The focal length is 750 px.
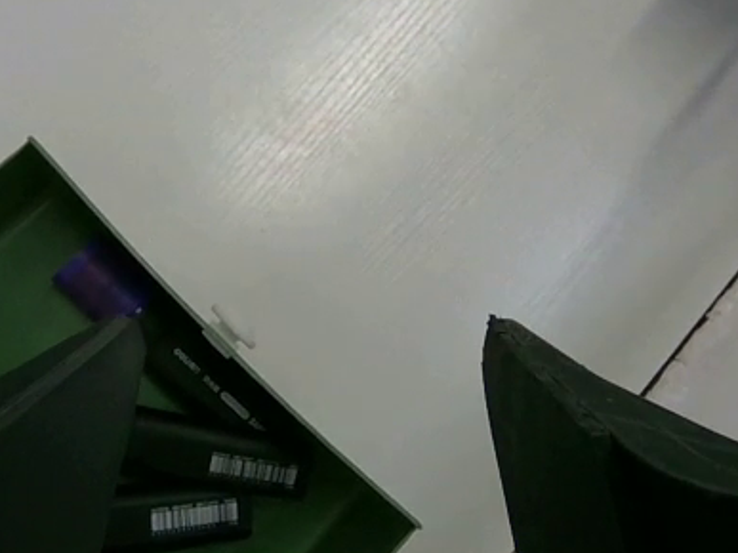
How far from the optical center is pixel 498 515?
18.74 inches

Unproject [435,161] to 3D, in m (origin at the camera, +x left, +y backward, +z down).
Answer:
(-0.042, -0.469, -0.073)

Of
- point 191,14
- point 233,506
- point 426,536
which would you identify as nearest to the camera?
point 233,506

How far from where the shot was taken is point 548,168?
0.485 metres

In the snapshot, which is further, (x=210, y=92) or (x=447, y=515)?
(x=447, y=515)

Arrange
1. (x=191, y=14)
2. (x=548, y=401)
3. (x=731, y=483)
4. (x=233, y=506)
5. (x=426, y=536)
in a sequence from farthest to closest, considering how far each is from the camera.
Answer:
1. (x=426, y=536)
2. (x=191, y=14)
3. (x=233, y=506)
4. (x=548, y=401)
5. (x=731, y=483)

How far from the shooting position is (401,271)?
464 millimetres

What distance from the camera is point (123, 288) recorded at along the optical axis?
28.2 centimetres

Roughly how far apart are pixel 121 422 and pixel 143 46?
1.141 ft

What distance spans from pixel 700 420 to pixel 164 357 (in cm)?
37.1

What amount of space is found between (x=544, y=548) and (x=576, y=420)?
2.8 cm

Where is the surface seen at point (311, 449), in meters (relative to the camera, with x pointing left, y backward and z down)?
(0.023, -0.303, 0.069)

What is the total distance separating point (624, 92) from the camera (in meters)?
0.496

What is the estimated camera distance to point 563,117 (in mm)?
487

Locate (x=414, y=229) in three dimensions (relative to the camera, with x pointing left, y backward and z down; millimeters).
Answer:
(-28, -466, -29)

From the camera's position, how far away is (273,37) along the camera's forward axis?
1.472 feet

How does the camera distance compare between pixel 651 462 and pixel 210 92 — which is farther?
pixel 210 92

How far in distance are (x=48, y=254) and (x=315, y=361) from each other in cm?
20.2

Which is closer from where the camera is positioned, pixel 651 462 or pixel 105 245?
pixel 651 462

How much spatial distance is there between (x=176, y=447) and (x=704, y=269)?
0.381 metres

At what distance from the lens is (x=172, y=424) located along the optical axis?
0.276 m

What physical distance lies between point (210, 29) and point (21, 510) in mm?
392

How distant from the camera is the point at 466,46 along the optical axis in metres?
0.474
